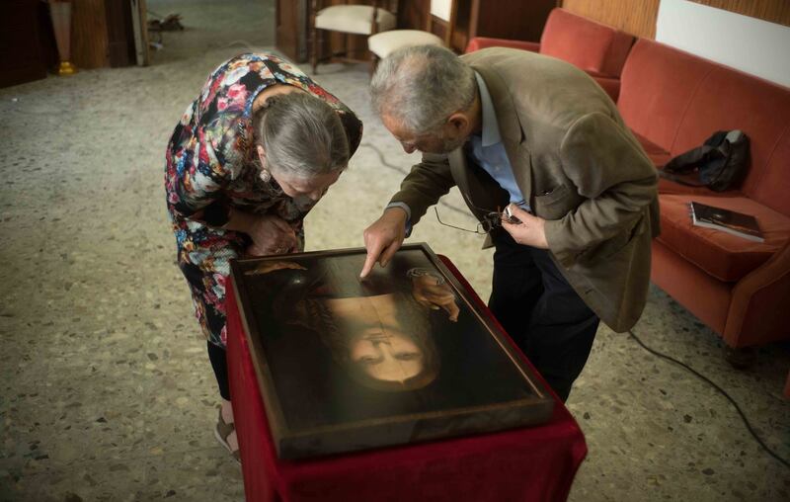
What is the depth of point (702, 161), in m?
3.055
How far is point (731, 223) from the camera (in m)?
2.707
